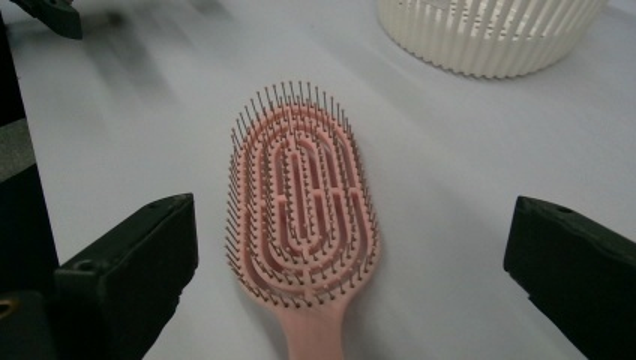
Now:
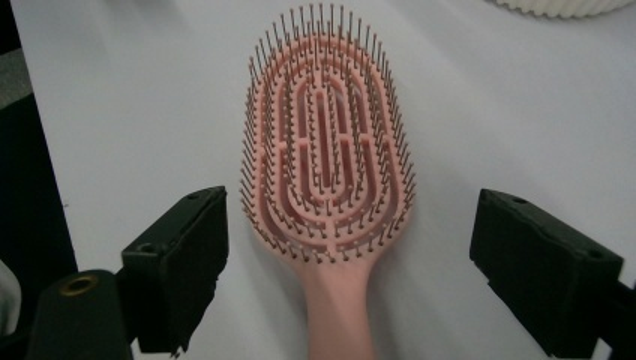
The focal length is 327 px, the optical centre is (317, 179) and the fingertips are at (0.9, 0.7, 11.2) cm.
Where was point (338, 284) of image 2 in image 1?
[315, 326]
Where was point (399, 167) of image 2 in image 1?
[367, 215]
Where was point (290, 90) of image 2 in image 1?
[268, 154]
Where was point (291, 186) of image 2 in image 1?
[271, 240]
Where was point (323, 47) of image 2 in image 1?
[295, 115]
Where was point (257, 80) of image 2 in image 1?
[239, 146]
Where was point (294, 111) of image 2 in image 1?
[273, 172]
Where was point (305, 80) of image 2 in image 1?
[280, 145]
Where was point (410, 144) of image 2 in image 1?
[374, 195]
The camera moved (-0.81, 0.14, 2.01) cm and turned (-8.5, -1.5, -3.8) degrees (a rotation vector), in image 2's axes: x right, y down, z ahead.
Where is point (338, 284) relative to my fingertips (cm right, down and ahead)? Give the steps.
In image 1: (315, 326)
Lens distortion: small
With the camera's turn undone = (315, 326) rotated by (8.5, 1.5, 3.8) degrees = (316, 271)
Disparity in x = 316 - 338 = -22 px
Pixels from centre = 316 - 317 = -1 px
Depth = (focal length · move right - pixels from centre · move ahead) / disparity = (327 · (-0.81) - (-1) · 2.01) / (-22) = (-264.87 - (-2.01)) / (-22) = -262.86 / (-22) = 11.9 cm
Right of the camera = (x - centre x) · depth / focal length = (338 - 317) · 11.9 / 327 = 0.8 cm
Down from the camera = (y - centre y) · depth / focal length = (284 - 179) · 11.9 / 327 = 3.8 cm
From the fingertips = (right, down, depth) - fingertips = (0.8, 3.8, 11.9) - (0.9, 0.7, 11.2) = (-0.1, 3.1, 0.7) cm
Between the fingers? no
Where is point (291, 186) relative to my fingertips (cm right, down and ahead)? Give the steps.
In image 1: (271, 240)
Lens distortion: small
With the camera's turn undone = (271, 240) rotated by (8.5, 1.5, 3.8) degrees = (278, 188)
Disparity in x = 278 - 291 = -13 px
Pixels from centre = 278 - 317 = -39 px
Depth = (focal length · move right - pixels from centre · move ahead) / disparity = (327 · (-0.81) - (-39) · 2.01) / (-13) = (-264.87 - (-78.39)) / (-13) = -186.48 / (-13) = 14.3 cm
Right of the camera = (x - centre x) · depth / focal length = (291 - 317) · 14.3 / 327 = -1.1 cm
Down from the camera = (y - centre y) · depth / focal length = (186 - 179) · 14.3 / 327 = 0.3 cm
From the fingertips = (right, down, depth) - fingertips = (-1.1, 0.3, 14.3) - (0.9, 0.7, 11.2) = (-2.0, -0.4, 3.1) cm
Between the fingers? no
